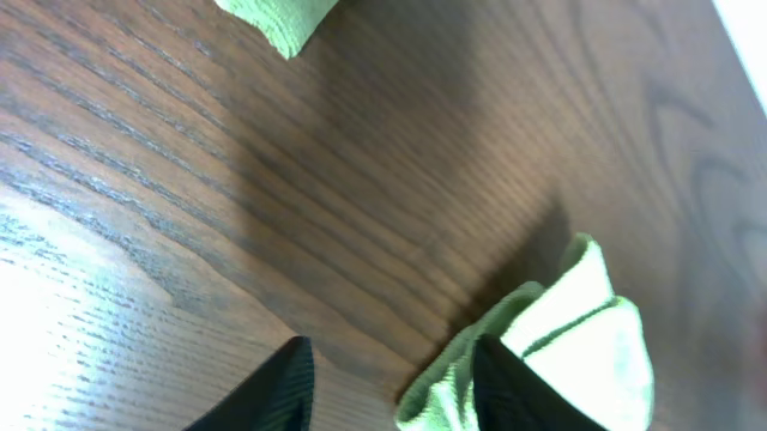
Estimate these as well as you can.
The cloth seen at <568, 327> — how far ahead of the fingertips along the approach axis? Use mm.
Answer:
79
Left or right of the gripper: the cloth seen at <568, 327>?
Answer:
right
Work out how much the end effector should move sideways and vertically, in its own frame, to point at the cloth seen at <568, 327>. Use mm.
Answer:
right: 92; down: 63
